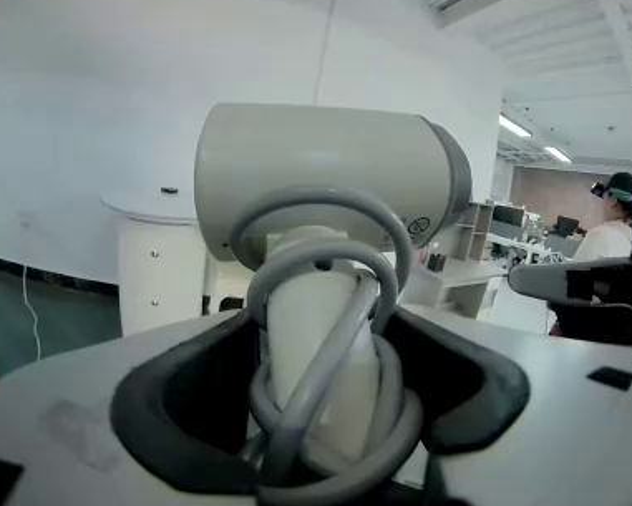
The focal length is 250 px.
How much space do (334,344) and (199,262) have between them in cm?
109.8

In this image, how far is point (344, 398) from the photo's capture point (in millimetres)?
86

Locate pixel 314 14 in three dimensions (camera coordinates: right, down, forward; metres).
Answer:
(-0.011, -1.468, 1.104)

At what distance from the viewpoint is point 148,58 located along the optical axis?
0.940 metres

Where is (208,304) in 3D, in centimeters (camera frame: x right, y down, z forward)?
(-55.1, 28.2, 127.4)

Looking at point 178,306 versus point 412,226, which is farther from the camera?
point 178,306

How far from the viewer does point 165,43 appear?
0.934 m

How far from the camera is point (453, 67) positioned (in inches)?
60.78

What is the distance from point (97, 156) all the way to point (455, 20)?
2677 mm

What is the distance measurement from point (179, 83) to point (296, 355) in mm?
1533

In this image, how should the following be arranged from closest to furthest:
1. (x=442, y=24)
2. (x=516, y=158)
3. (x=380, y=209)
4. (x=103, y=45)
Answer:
(x=380, y=209) → (x=103, y=45) → (x=442, y=24) → (x=516, y=158)

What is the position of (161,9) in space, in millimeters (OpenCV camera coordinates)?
(-901, -1302, 835)

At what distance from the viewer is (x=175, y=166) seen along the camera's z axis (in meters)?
1.218

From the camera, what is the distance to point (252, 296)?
0.101m

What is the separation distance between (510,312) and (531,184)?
13.850ft

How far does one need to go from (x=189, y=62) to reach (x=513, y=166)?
266.34 inches

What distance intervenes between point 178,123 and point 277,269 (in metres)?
1.454

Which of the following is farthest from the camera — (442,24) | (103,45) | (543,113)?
(543,113)

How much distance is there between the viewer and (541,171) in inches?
173.87

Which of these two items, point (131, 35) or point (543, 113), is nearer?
point (131, 35)

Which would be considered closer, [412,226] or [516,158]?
[412,226]

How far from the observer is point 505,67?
173.9 centimetres

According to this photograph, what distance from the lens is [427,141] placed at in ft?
0.332
